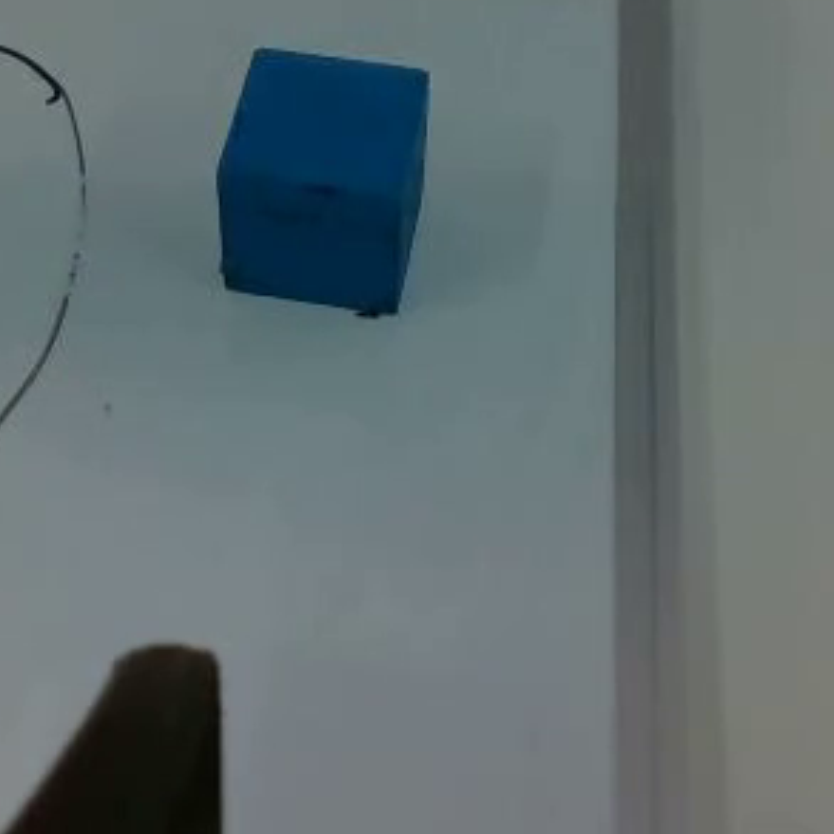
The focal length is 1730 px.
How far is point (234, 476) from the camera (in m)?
0.446
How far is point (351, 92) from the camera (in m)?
0.466
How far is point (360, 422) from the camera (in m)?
0.456
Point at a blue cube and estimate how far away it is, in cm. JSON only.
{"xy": [331, 135], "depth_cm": 45.5}
